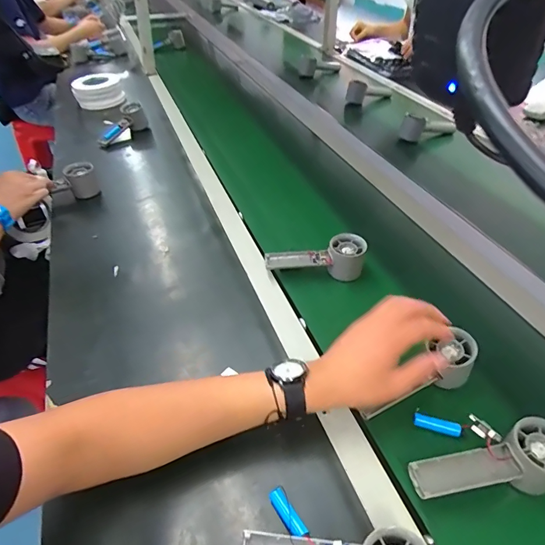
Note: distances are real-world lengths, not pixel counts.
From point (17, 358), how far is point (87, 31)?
1.36 m

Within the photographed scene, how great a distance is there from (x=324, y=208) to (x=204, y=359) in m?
1.33

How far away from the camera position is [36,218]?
1.14 m

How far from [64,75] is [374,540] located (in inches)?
57.50

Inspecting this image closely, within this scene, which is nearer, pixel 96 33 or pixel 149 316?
pixel 149 316

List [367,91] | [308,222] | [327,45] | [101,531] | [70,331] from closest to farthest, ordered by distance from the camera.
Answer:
[101,531] < [70,331] < [367,91] < [327,45] < [308,222]

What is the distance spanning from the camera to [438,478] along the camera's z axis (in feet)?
1.29

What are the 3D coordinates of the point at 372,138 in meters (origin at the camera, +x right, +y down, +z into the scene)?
(0.346, -0.460, 1.379)

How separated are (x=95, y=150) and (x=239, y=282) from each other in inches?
23.45

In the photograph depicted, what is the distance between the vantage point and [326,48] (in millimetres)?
1609

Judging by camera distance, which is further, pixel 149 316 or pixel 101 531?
pixel 149 316

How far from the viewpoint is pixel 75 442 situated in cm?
35.2

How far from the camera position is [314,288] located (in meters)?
0.65

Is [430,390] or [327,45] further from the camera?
[327,45]

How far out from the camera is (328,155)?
5.510 ft

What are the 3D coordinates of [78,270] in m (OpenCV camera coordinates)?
(-0.329, -0.003, 0.680)

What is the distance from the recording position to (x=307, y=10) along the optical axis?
6.988 ft

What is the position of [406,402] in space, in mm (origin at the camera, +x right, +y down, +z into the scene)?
(157, 153, 472)

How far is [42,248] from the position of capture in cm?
89.5

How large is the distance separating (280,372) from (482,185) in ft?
2.91

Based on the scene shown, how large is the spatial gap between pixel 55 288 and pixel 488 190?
40.39 inches

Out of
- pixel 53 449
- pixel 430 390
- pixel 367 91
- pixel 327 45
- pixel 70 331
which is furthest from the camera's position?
pixel 327 45

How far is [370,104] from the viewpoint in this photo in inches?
48.18
